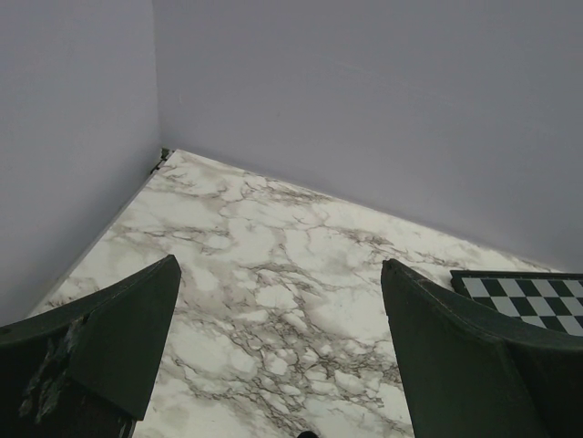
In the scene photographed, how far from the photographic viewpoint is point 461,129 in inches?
21.95

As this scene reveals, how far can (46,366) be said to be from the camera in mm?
70

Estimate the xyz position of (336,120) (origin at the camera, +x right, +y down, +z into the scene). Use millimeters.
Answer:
(71, -170, 594)

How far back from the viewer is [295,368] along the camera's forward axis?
0.440 m

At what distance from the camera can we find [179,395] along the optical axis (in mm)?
390

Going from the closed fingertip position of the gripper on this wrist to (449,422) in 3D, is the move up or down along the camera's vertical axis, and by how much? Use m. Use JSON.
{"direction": "down", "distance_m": 0.030}

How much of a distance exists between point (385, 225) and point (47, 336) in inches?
24.79

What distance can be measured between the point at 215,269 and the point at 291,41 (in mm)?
354

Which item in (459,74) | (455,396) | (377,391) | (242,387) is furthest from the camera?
(459,74)

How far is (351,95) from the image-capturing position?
561 mm

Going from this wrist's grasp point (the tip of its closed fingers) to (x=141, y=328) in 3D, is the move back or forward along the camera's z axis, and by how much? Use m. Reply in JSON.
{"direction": "back", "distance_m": 0.036}

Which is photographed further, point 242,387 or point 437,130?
point 437,130

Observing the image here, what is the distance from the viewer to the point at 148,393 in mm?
119

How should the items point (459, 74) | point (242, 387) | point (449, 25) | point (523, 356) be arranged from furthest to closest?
point (459, 74)
point (449, 25)
point (242, 387)
point (523, 356)

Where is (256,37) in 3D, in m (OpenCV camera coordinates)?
(-0.057, -0.279, 0.535)

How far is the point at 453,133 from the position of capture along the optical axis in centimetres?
56.6

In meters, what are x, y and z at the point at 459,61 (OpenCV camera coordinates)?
(0.233, -0.227, 0.497)

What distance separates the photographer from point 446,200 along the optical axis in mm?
646

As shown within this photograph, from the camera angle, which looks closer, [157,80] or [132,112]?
[132,112]

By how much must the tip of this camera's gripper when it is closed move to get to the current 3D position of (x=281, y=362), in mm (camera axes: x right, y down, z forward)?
(-10, 153, 291)

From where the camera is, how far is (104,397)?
0.300 ft

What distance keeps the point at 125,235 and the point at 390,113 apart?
44.7 centimetres

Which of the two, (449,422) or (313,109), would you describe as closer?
(449,422)

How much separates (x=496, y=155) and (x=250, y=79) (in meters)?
0.416

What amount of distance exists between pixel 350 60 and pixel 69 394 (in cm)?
54.7

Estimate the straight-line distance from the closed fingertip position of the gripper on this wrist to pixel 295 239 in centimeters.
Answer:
43.9

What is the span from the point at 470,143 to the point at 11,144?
0.609 m
